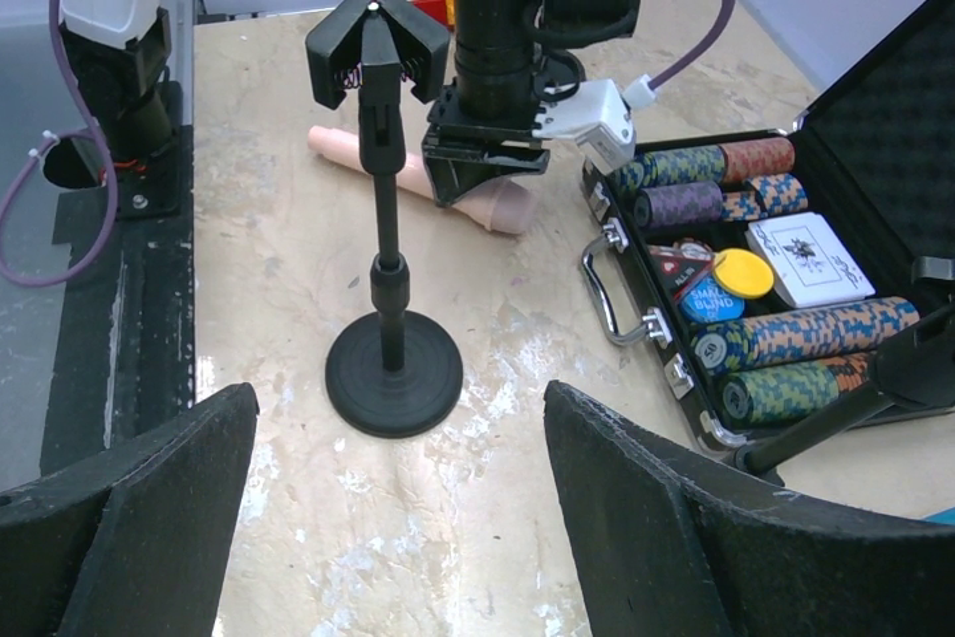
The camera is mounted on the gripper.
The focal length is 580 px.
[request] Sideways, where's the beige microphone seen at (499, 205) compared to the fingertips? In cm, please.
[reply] right: 8.9 cm
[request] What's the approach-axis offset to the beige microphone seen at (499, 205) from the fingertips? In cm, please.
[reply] approx. 35.0 cm
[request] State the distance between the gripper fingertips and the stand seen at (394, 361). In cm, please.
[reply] approx. 28.8 cm
